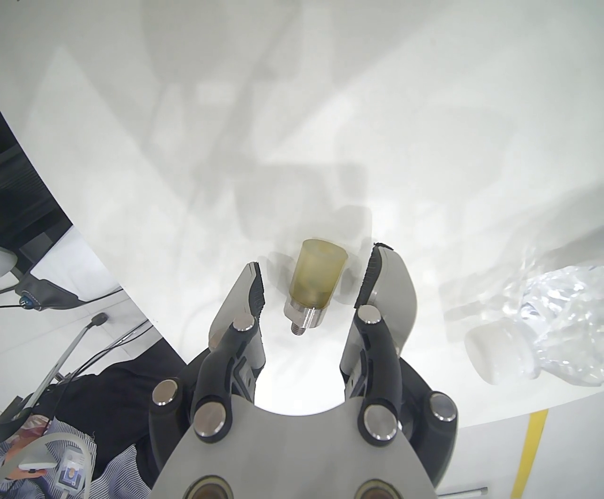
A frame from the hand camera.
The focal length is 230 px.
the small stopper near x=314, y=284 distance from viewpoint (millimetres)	124
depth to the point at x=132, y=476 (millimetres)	465
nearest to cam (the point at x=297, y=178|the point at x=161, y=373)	point at x=297, y=178
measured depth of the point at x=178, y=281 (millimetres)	160
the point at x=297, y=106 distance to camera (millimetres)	105
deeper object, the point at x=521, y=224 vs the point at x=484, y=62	point at x=521, y=224
